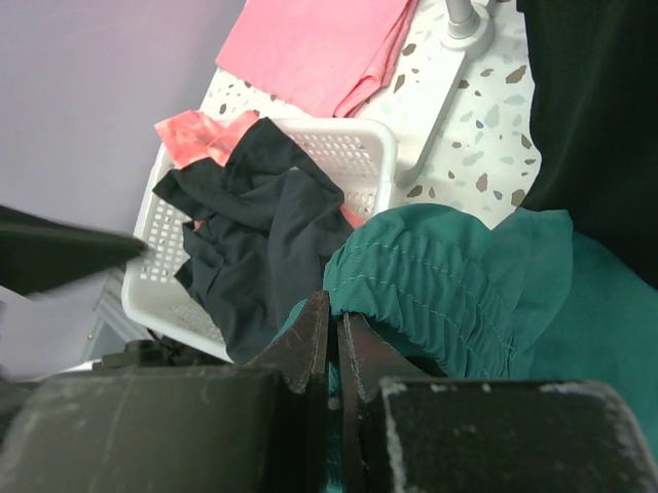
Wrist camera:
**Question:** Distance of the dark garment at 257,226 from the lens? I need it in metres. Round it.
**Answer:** 0.47 metres

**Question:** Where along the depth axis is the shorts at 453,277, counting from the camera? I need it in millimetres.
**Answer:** 139 millimetres

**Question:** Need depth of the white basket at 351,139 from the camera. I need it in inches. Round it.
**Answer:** 16 inches

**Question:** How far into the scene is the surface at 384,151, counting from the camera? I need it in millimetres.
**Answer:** 378 millimetres

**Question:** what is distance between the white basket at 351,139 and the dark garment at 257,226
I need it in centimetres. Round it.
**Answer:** 15 centimetres

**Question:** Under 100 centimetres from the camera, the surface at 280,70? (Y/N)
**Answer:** Y

